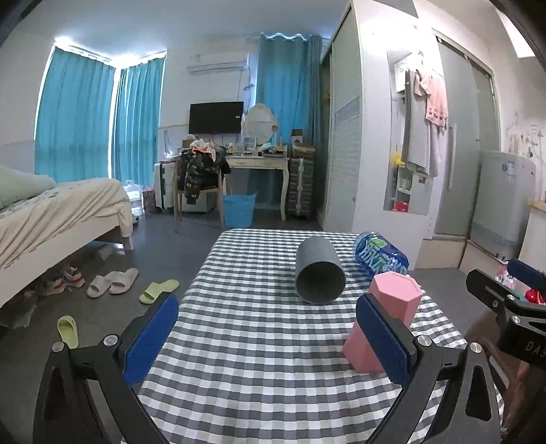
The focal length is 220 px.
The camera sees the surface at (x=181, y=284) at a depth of 1.13 metres.
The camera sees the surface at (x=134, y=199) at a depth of 2.30 metres.
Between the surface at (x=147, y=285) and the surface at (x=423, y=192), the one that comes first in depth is the surface at (x=147, y=285).
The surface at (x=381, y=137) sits 1.14 metres from the camera.
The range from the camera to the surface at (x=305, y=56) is 2.27 metres.
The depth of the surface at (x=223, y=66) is 2.33 metres.
